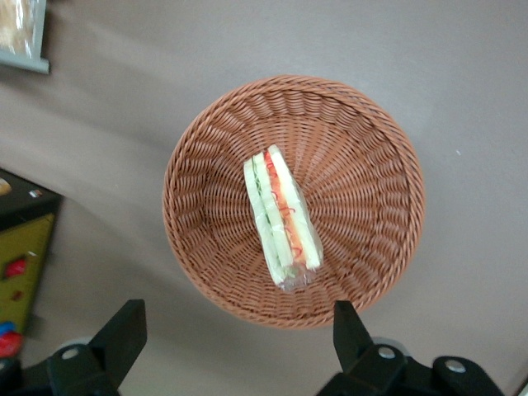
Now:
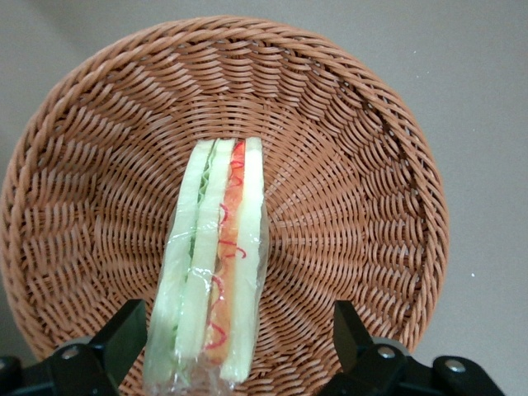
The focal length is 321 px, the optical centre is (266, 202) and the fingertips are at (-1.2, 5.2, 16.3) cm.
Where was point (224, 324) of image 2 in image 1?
[298, 245]
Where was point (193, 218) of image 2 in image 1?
[261, 205]
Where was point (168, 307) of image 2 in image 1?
[270, 249]
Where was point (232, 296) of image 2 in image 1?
[296, 231]
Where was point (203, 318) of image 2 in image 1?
[288, 247]
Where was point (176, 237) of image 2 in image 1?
[258, 217]
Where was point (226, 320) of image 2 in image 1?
[298, 243]
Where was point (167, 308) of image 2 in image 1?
[270, 249]
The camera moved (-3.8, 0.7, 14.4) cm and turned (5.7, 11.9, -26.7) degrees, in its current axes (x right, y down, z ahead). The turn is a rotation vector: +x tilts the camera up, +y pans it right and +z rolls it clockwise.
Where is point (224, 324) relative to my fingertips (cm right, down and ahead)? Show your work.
Match in image 1: (298, 245)
Lens distortion: small
Without the rotation = (298, 245) rotated by (-5.7, -11.9, 26.7) degrees = (202, 272)
Shift in y = 272 − 324 = -52 px
Pixels from centre = 272 − 202 = 70 px
Depth = (focal length × move down − pixels from centre × move ahead) / shift = (321 × 0.7 − 70 × 14.4) / (-52) = (224.7 − 1008) / (-52) = -783.3 / (-52) = 15.1 cm
Right of the camera = (x − centre x) × depth / focal length = (224 − 266) × 15.1 / 321 = -2.0 cm
Down from the camera = (y − centre y) × depth / focal length = (324 − 202) × 15.1 / 321 = 5.7 cm
From the fingertips = (right, down, depth) − fingertips = (-2.0, 5.7, 15.1) − (-1.2, 5.2, 16.3) = (-0.8, 0.5, -1.2) cm
Would closing now pinch that exact spot? yes
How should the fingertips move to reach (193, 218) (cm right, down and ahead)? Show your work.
Match in image 1: (261, 205)
Lens distortion: small
Without the rotation = (261, 205) rotated by (-5.7, -11.9, 26.7) degrees = (187, 218)
Shift in x = 187 − 193 = -6 px, too small to triangulate
Depth by eye ≈ 18.0 cm
Right of the camera = (x − centre x) × depth / focal length = (193 − 266) × 18.0 / 321 = -4.1 cm
Down from the camera = (y − centre y) × depth / focal length = (218 − 202) × 18.0 / 321 = 0.9 cm
From the fingertips = (right, down, depth) − fingertips = (-4.1, 0.9, 18.0) − (-1.2, 5.2, 16.3) = (-2.9, -4.3, 1.7) cm
Would closing now pinch that exact spot? no
